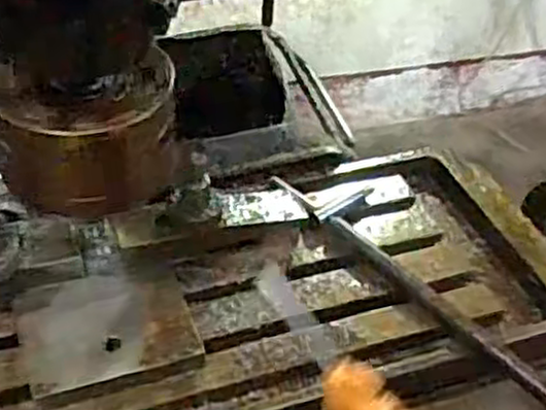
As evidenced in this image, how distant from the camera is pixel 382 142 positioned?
8.028 ft

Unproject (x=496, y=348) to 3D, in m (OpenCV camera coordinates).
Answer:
(0.171, 0.111, 0.615)

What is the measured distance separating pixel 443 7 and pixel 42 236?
174.0cm

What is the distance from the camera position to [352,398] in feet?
1.644

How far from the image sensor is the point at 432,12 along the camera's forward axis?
2145 mm

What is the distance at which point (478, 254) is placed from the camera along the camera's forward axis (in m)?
0.754

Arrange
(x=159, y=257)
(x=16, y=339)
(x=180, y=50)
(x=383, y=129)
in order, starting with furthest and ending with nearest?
1. (x=383, y=129)
2. (x=180, y=50)
3. (x=159, y=257)
4. (x=16, y=339)

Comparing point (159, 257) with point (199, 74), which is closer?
point (159, 257)

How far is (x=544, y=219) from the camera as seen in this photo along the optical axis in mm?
828

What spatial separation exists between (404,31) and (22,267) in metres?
1.748

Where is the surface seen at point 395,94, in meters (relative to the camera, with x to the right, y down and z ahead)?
(0.354, -0.323, 2.324)

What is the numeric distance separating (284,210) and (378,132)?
1.762 metres

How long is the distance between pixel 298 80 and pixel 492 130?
1.599 metres

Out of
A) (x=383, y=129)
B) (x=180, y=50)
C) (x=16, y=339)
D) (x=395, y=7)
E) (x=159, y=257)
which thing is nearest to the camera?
(x=16, y=339)

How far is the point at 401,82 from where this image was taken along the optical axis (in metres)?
2.310

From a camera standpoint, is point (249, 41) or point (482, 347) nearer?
point (482, 347)

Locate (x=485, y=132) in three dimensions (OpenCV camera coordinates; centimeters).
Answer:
(62.0, -21.2, 234.3)

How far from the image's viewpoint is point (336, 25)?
2.074m

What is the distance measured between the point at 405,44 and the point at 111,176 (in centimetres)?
181.9

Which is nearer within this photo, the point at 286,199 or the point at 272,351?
the point at 272,351

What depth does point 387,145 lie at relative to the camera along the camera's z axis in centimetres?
250.0

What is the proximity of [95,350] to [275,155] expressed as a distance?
28.1 cm

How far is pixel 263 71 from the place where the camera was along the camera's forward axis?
2.949 feet
